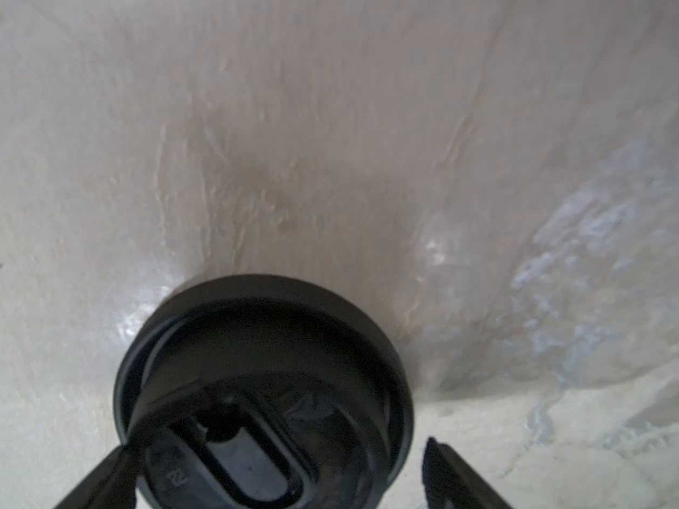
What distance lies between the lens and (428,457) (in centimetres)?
10.0

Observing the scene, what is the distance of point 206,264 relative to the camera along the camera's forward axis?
95 mm

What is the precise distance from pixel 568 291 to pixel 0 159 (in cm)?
15.2

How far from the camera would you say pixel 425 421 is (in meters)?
0.12

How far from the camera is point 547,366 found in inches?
4.60

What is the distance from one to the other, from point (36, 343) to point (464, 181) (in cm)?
13.0

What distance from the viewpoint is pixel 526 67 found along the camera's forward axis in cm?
8.7

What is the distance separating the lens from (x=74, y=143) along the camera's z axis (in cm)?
8.1

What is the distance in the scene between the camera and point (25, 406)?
0.349 feet

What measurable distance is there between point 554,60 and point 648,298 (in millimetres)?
66

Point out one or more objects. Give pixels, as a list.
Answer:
- loose black lid (265, 413)

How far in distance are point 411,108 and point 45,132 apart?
8.8 centimetres

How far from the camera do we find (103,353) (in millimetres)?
102

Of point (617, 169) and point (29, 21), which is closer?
point (29, 21)

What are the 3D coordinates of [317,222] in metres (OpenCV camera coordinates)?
(-0.006, -0.008, 0.094)

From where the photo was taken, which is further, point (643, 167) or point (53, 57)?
point (643, 167)

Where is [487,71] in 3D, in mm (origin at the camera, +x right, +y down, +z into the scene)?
(31, -37, 86)

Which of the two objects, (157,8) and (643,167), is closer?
(157,8)
